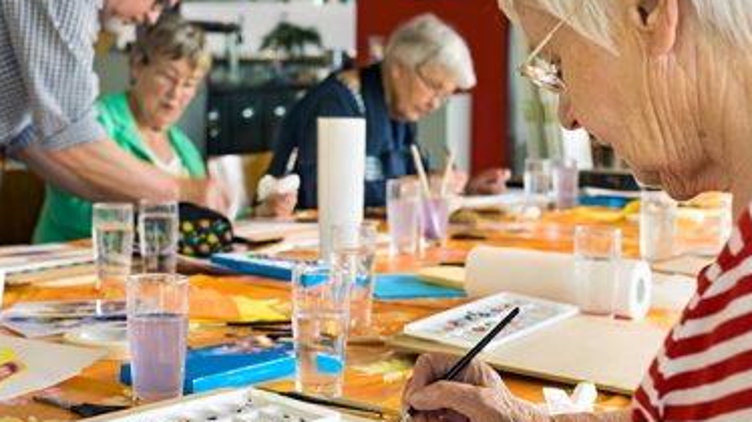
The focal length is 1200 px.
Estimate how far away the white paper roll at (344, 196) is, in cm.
229.1
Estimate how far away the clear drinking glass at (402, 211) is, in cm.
254.9
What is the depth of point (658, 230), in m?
2.50
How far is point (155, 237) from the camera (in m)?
2.17
